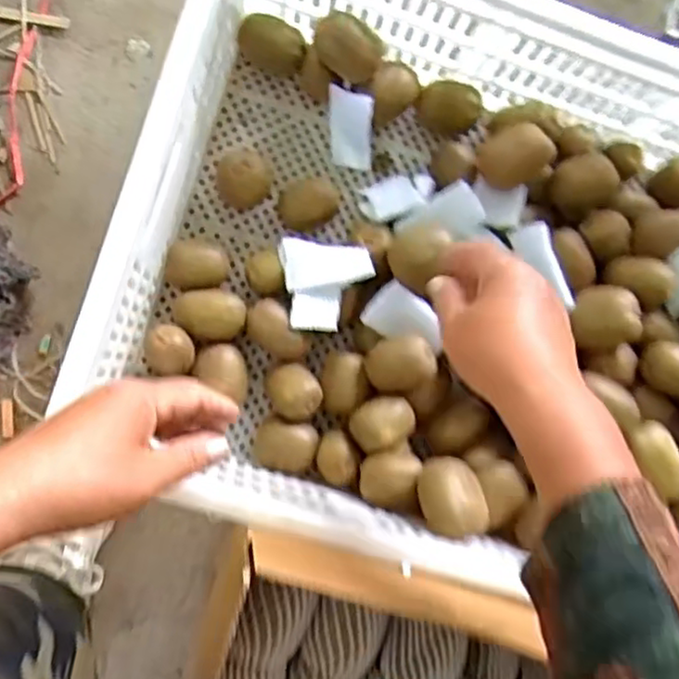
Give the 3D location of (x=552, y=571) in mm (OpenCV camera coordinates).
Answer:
(102, 112, 319)

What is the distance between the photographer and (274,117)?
0.64m

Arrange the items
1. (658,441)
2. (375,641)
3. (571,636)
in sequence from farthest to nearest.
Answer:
(658,441) → (375,641) → (571,636)

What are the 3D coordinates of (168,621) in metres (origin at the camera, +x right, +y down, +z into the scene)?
(-0.160, 0.264, 0.621)

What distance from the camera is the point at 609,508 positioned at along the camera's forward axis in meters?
0.30

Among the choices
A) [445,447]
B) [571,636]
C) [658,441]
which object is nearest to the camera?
[571,636]

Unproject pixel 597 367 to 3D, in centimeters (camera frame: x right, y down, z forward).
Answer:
(23.4, 2.6, 60.2)

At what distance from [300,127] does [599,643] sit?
514 millimetres

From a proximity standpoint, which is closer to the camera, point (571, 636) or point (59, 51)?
point (571, 636)

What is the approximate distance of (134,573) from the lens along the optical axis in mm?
613

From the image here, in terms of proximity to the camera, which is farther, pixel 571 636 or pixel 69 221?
pixel 69 221

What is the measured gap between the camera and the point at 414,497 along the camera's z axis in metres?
0.56

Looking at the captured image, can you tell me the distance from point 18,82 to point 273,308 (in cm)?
31.7

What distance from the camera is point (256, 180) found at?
23.09 inches

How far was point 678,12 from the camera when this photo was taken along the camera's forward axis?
2.327 ft

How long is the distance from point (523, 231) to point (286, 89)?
26.5cm

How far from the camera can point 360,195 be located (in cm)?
64.5

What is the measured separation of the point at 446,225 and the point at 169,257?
9.81 inches

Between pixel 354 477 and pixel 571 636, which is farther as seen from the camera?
pixel 354 477

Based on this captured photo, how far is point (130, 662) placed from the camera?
0.61 meters

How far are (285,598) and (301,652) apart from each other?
56 millimetres

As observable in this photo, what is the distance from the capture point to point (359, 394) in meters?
0.60

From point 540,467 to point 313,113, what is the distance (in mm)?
442
